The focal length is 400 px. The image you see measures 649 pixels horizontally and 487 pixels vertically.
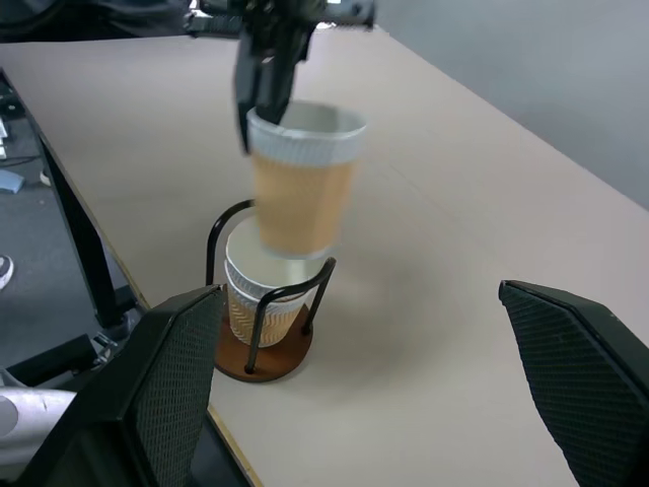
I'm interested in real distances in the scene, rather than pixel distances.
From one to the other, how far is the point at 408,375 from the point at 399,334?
4.1 cm

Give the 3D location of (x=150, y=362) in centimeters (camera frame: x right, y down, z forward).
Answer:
(-2.8, 1.9, 6.5)

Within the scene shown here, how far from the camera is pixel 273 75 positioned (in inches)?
9.02

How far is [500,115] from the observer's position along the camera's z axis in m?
0.797

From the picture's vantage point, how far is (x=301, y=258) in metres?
0.264

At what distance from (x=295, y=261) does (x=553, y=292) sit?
0.626ft

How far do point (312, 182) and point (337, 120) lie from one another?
52 mm

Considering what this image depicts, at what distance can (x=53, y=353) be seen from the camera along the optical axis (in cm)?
93.5

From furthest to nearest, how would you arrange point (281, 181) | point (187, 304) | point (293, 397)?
1. point (293, 397)
2. point (281, 181)
3. point (187, 304)

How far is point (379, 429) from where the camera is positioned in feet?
1.061

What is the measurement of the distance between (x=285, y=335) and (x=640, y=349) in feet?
0.982

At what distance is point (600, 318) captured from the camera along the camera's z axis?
0.075m

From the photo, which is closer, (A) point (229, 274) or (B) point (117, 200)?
(A) point (229, 274)

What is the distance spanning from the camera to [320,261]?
0.275 metres

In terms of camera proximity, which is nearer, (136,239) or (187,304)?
(187,304)

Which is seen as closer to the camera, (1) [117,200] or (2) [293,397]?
(2) [293,397]

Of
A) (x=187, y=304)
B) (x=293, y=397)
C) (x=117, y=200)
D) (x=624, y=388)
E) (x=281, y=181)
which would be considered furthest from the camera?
(x=117, y=200)

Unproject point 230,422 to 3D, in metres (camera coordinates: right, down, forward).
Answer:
(-0.067, 0.134, 0.302)

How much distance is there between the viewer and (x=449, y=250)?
48.0 centimetres

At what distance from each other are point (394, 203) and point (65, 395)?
468mm

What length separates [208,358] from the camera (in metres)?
0.091

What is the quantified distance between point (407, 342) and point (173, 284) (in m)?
0.226

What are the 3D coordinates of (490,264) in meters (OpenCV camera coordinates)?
(0.206, 0.022, 0.479)
